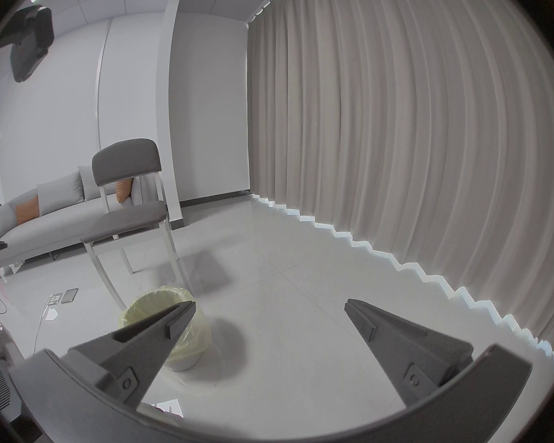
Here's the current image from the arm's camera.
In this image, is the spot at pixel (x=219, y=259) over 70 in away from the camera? No.
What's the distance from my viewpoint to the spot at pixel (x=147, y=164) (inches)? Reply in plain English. It's about 28.0 in away.
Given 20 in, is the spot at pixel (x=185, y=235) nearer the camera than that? No.
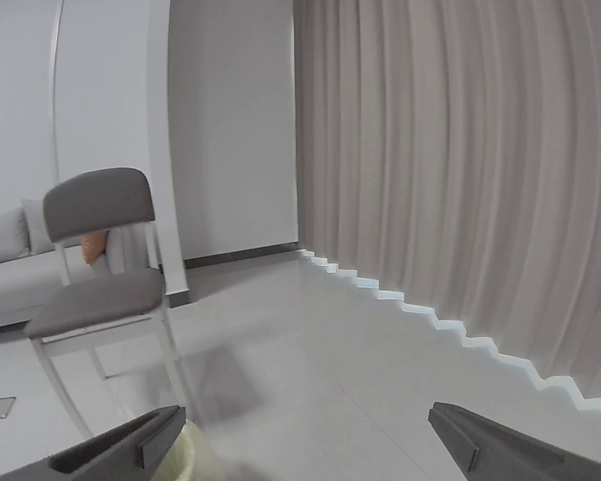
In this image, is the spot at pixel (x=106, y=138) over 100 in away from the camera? No.
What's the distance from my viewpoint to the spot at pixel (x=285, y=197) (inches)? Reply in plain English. It's about 98.7 in away.
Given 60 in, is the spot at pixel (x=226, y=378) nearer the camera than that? Yes.
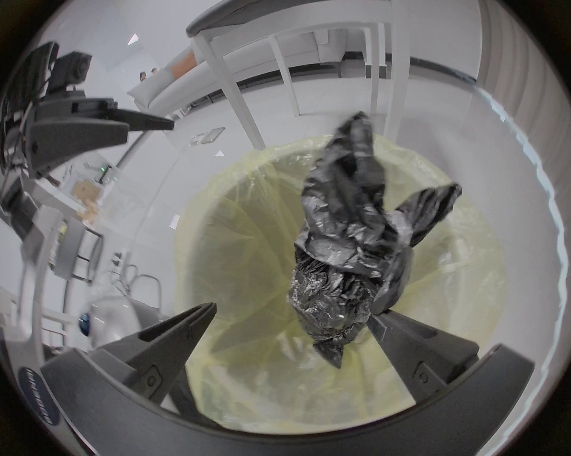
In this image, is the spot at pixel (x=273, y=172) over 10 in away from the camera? No.
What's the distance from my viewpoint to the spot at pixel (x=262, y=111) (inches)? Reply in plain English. It's about 29.3 in away.
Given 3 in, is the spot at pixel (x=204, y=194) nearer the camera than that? No.
